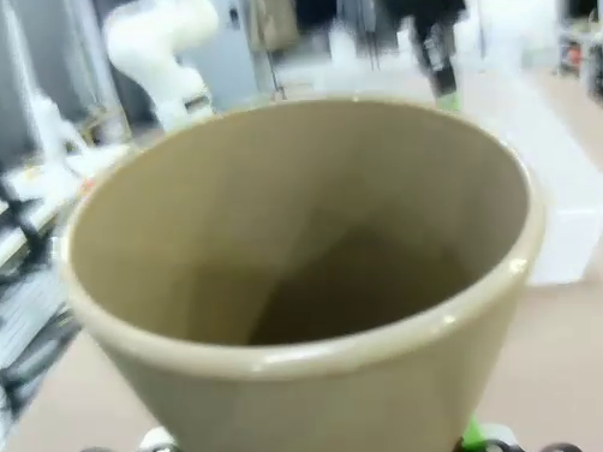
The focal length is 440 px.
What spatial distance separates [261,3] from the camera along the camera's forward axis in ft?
11.188

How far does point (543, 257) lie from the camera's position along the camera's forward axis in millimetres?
255

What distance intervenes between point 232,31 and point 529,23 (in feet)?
8.504

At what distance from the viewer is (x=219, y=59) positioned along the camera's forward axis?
12.385 feet

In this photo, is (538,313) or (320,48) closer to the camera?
(538,313)

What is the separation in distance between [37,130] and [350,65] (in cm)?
339.6

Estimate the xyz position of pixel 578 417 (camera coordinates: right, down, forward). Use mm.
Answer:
(147, 101, 183)

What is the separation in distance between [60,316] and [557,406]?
65.4 cm

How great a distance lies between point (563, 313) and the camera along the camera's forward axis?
0.249 meters

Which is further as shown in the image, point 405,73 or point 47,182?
point 47,182

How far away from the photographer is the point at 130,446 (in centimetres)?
23.4

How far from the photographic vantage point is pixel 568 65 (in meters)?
2.412

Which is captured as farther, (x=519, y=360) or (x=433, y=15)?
(x=433, y=15)

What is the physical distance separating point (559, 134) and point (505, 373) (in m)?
0.192

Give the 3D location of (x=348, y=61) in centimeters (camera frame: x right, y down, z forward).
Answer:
(41.4, -150.1, 378.0)

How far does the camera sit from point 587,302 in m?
0.249

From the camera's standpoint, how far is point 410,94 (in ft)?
2.423

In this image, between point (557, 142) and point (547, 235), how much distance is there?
0.107 m

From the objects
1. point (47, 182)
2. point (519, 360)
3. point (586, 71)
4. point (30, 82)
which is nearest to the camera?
point (519, 360)

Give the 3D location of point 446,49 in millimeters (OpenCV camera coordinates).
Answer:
(135, -171, 380)

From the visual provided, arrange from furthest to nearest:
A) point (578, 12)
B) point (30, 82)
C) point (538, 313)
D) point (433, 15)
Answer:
point (578, 12), point (30, 82), point (433, 15), point (538, 313)

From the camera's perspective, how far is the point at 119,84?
4654mm

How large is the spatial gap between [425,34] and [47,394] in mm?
452
